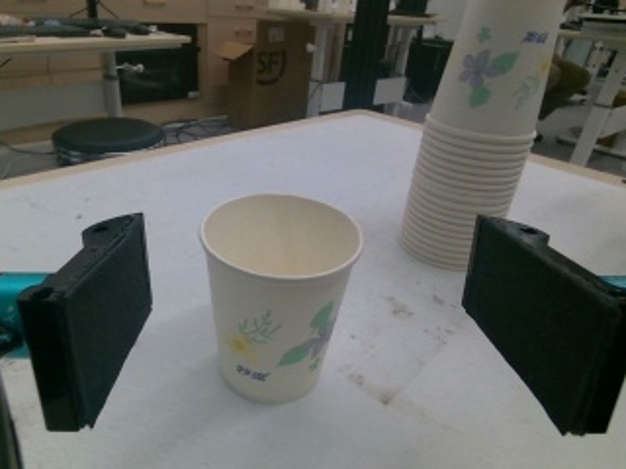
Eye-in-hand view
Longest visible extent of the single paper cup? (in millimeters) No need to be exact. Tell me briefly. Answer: Roughly 97 mm at its longest.
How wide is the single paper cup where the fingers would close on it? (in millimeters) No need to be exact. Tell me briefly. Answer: roughly 56 mm
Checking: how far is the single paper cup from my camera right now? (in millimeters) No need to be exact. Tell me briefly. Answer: About 156 mm.
